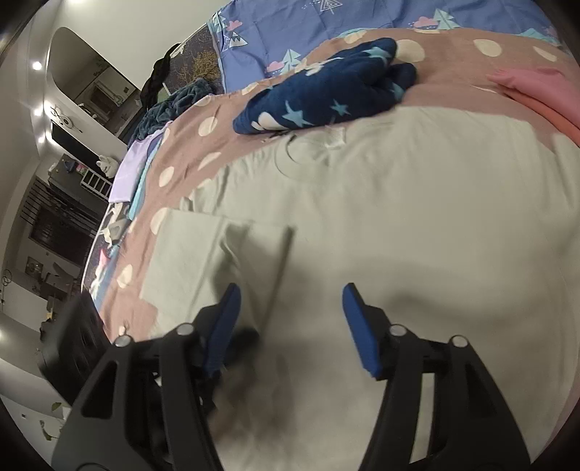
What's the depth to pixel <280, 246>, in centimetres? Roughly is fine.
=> Close to 21 cm.
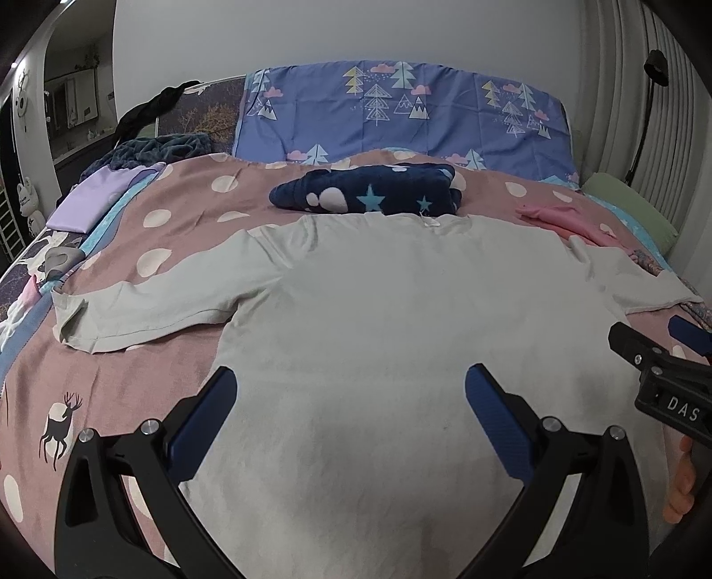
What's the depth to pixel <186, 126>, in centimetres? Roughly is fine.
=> Close to 89 cm.
